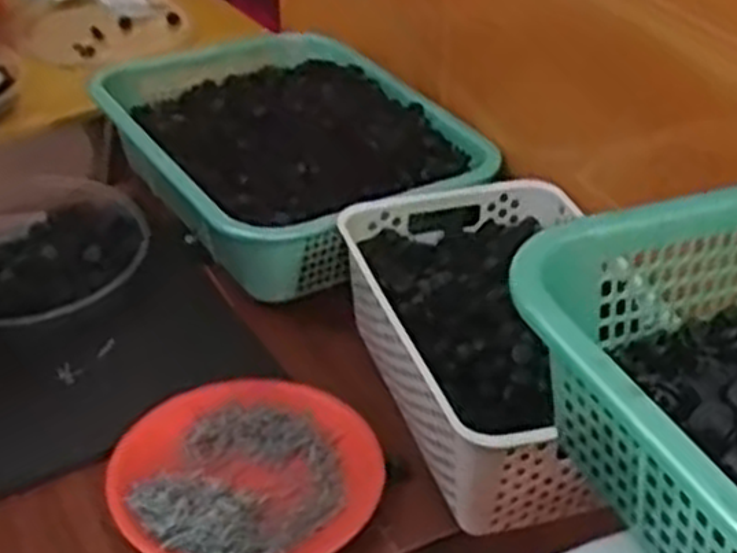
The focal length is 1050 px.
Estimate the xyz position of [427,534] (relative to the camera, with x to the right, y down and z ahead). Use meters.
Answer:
(0.043, 0.187, 0.752)

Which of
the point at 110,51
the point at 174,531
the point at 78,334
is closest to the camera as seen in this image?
the point at 174,531

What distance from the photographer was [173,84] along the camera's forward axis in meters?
1.226

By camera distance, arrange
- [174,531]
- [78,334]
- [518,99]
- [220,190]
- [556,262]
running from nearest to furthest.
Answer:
1. [556,262]
2. [174,531]
3. [78,334]
4. [220,190]
5. [518,99]

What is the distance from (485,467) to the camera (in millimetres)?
692

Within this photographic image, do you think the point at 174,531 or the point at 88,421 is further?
the point at 88,421

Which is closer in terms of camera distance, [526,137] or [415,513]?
[415,513]

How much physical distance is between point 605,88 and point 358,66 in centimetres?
28.4

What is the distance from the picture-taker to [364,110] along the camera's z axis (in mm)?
1126

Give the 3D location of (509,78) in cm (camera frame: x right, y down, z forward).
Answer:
(14.6, -20.4, 109.1)

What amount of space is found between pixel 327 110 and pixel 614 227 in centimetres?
62.8

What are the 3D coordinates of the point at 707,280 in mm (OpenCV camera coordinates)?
(179, 2, 548)

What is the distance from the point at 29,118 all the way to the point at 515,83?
21.34 inches

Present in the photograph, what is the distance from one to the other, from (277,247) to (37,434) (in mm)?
251

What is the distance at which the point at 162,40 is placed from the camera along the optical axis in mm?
1621

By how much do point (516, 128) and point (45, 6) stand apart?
0.736 metres

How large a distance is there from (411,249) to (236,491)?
27.6 cm

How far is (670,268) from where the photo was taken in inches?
20.97

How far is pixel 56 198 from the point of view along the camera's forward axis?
3.393 feet

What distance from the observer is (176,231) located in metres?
1.041

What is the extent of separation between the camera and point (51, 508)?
75.1 centimetres

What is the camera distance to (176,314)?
0.926 m

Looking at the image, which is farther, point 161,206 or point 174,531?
point 161,206
